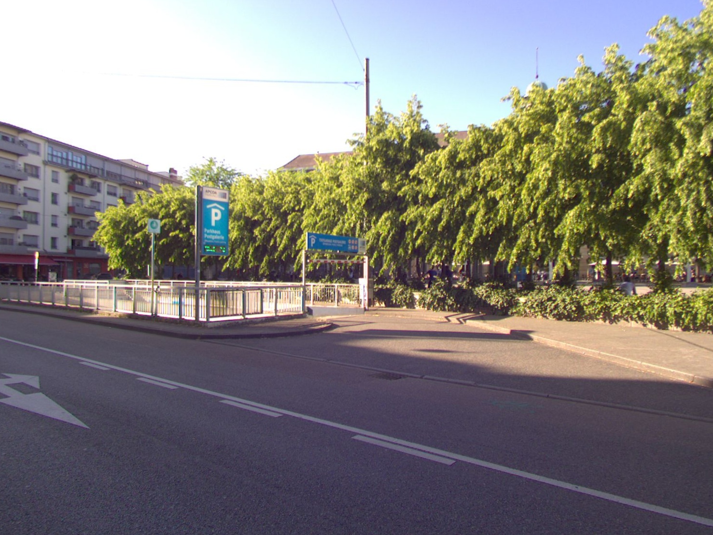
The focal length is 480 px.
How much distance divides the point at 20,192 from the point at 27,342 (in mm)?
55433

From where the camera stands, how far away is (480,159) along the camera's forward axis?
17186mm

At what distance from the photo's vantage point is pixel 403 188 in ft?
61.2

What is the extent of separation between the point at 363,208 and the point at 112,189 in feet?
208

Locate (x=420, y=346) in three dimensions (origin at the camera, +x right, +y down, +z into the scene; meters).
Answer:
(1.40, 1.71, 10.80)

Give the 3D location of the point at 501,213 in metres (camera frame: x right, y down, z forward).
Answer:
(4.56, -1.67, 15.58)

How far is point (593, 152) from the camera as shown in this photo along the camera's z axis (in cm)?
1345

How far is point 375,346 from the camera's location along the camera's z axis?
10.9m

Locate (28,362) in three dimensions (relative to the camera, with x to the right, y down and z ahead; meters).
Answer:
(-5.68, 1.61, 7.95)

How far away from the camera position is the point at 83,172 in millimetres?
64562

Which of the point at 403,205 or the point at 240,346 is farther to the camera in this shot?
the point at 403,205

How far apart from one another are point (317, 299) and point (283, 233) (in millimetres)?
4380

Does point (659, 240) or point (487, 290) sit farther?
point (487, 290)

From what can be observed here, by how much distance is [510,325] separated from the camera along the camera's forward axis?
1388 centimetres

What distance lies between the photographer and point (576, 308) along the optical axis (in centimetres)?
1446

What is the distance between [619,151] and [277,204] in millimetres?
17837

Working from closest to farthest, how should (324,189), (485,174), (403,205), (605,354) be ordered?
(605,354), (485,174), (403,205), (324,189)

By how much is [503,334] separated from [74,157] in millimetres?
67173

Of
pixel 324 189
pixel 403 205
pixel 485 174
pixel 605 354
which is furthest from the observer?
pixel 324 189

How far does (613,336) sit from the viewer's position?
456 inches

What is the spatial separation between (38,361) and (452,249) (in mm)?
13336

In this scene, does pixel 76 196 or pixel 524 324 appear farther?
pixel 76 196

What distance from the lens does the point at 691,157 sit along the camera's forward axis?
1068cm
